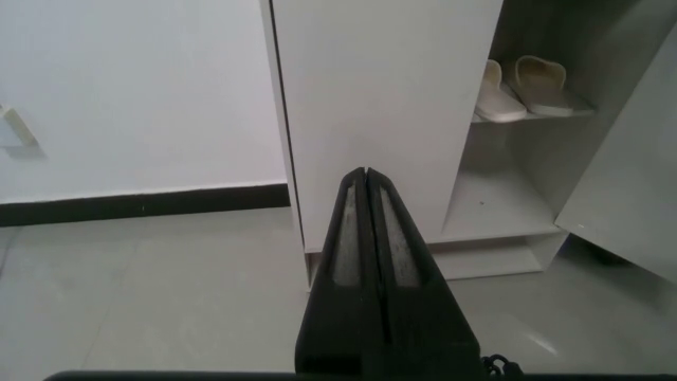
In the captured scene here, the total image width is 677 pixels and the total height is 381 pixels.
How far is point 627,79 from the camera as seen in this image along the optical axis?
51.5 centimetres

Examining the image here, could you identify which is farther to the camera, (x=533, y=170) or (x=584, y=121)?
(x=533, y=170)

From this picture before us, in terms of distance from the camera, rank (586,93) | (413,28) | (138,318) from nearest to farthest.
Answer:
(413,28), (586,93), (138,318)

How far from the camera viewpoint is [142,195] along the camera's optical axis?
87.0 cm

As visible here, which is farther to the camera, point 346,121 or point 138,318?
point 138,318

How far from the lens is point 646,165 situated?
1.716ft

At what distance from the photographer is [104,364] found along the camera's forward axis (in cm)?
63.9

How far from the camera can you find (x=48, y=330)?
70.3 cm

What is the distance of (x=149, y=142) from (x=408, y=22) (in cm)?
64.6

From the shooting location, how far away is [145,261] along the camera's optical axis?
816 mm

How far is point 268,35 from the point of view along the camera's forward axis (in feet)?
1.193

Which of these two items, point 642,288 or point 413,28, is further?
point 642,288

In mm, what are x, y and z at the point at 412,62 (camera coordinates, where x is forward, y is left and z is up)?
(417, -90, 158)

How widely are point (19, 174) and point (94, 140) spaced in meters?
0.219

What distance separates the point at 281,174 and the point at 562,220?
618 mm

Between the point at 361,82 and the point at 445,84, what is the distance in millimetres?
112

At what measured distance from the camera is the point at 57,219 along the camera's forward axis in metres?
0.893

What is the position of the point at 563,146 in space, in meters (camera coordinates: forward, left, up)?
(0.665, -0.438, 0.091)

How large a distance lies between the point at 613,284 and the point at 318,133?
0.763 metres

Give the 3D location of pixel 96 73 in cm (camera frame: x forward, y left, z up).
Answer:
(67.5, 47.0, 23.5)

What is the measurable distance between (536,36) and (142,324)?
1000 mm

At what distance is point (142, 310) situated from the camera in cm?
72.9

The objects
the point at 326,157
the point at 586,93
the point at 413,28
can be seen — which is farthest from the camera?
the point at 586,93
